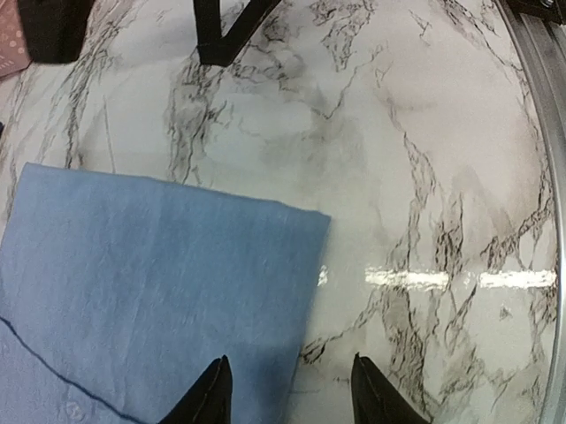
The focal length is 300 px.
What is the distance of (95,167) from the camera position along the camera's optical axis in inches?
6.81

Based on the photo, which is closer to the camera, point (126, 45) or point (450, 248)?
point (450, 248)

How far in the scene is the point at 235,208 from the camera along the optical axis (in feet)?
0.480

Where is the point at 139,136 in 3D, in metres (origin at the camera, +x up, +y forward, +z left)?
(0.052, 0.169, 0.095)

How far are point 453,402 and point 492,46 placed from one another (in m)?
0.205

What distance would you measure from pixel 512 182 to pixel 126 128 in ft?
0.763

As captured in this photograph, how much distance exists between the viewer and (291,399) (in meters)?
0.124

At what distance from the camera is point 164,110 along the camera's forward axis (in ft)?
0.554

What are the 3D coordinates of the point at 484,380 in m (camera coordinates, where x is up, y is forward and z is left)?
(-0.078, 0.108, -0.094)

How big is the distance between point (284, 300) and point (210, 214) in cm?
5.7

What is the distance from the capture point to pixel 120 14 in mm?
209

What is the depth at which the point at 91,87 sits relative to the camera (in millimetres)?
193

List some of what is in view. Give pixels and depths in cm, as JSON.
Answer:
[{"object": "shirt", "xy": [150, 291], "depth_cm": 14.4}]

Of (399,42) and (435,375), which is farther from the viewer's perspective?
(399,42)

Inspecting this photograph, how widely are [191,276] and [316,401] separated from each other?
0.284ft

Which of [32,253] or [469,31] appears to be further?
[32,253]

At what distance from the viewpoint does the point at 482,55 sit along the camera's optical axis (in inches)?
5.38

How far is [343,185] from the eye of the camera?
0.139m
